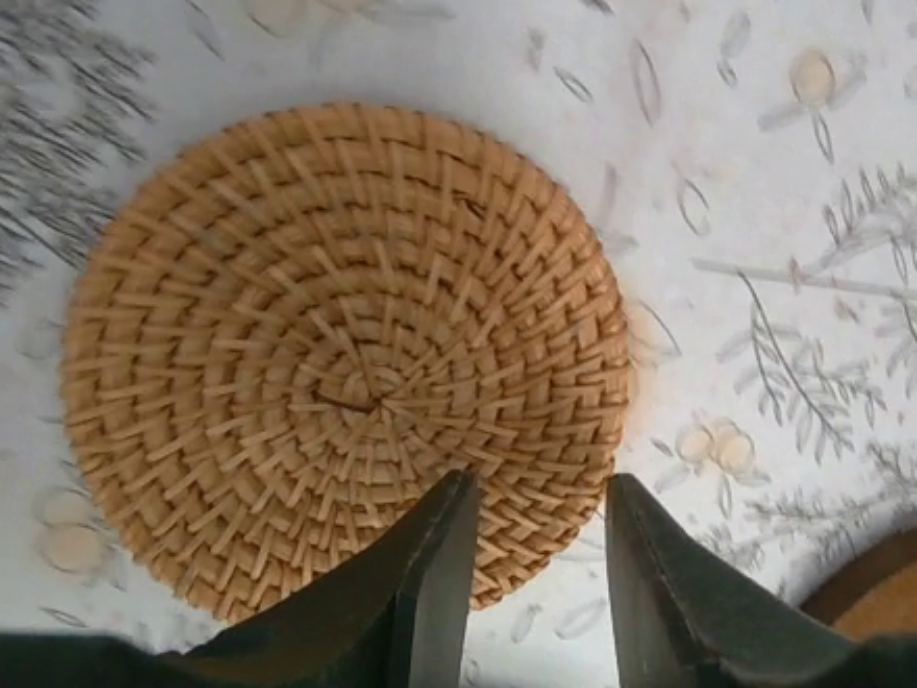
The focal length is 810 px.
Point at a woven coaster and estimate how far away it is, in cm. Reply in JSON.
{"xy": [347, 357], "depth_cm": 13.5}
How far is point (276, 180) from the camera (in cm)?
12.6
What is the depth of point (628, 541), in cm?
11.1
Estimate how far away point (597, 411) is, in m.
0.152
